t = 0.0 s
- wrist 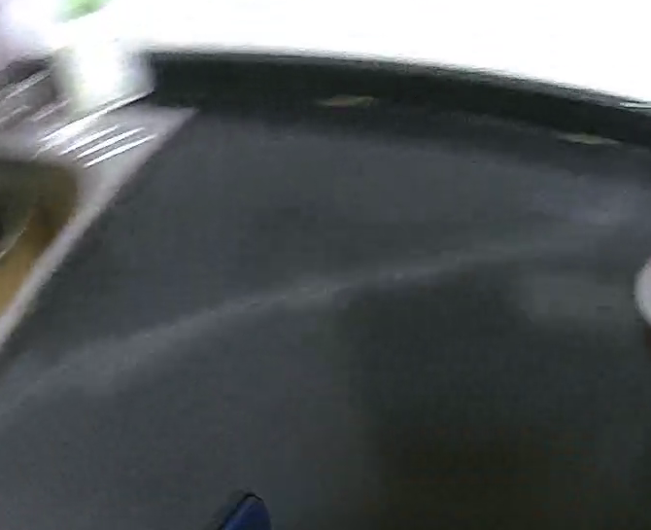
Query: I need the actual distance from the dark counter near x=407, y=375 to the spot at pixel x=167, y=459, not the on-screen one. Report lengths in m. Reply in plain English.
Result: I'd say 0.144 metres.
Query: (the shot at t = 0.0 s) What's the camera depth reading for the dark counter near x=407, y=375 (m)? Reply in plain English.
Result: Somewhere near 0.328 metres.
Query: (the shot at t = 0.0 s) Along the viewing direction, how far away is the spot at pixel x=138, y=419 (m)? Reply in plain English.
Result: 0.331 metres.
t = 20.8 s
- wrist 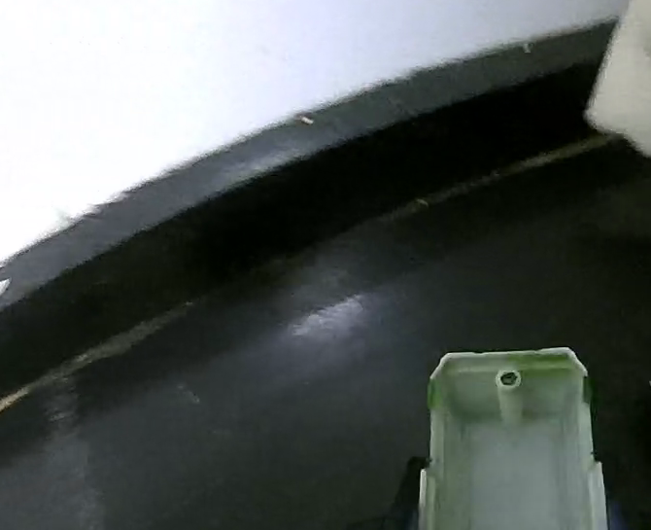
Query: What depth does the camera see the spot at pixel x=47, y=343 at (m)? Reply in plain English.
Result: Its depth is about 0.190 metres.
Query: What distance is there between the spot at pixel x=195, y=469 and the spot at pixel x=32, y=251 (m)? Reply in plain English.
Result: Estimated: 0.086 metres.
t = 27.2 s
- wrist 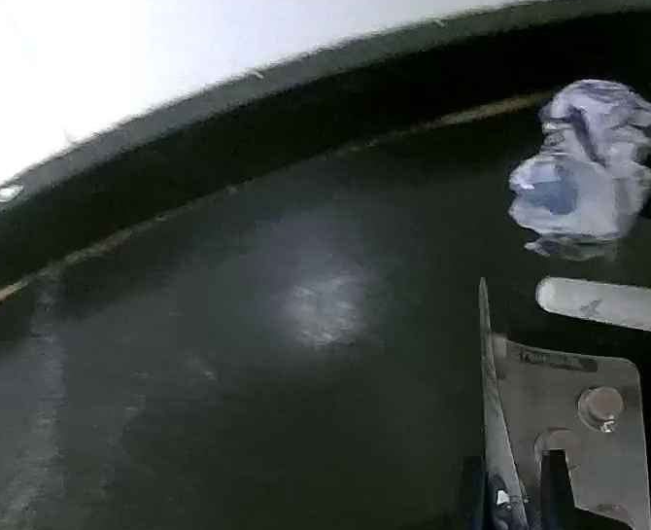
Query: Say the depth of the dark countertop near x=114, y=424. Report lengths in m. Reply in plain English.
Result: Depth: 0.197 metres.
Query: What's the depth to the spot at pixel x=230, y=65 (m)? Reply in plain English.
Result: About 0.228 metres from the camera.
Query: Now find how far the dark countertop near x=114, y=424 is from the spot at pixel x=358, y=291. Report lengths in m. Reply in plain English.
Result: My estimate is 0.099 metres.
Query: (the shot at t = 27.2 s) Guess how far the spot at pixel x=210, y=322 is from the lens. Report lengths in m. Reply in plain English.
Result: The depth is 0.212 metres.
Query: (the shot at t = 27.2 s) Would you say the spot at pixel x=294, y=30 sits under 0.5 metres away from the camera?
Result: Yep
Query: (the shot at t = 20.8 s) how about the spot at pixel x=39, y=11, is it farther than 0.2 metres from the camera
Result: Nope
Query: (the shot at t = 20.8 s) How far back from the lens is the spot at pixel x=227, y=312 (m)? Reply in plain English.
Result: 0.195 metres, roughly.
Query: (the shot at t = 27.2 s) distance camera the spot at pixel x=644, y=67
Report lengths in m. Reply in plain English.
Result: The camera is 0.247 metres from the spot at pixel x=644, y=67.
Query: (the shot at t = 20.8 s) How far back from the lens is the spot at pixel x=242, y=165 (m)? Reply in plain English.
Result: It's about 0.177 metres away.
